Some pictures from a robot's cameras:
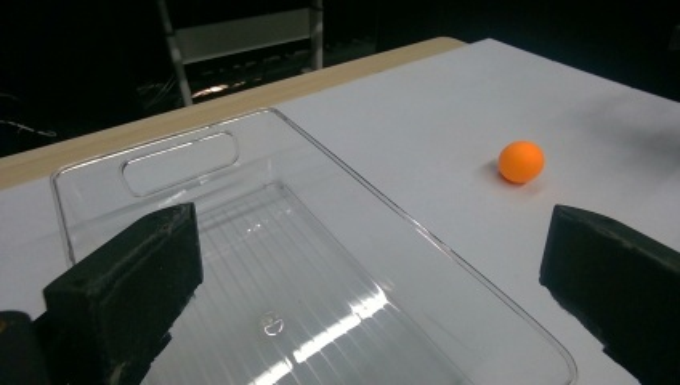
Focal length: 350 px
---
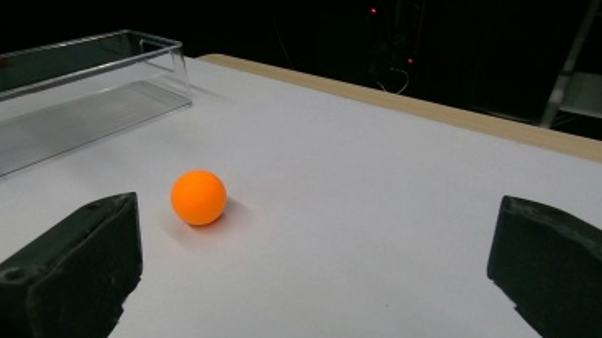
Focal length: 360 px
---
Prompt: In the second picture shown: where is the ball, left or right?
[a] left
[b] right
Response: a

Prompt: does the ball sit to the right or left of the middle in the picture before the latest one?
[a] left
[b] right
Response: b

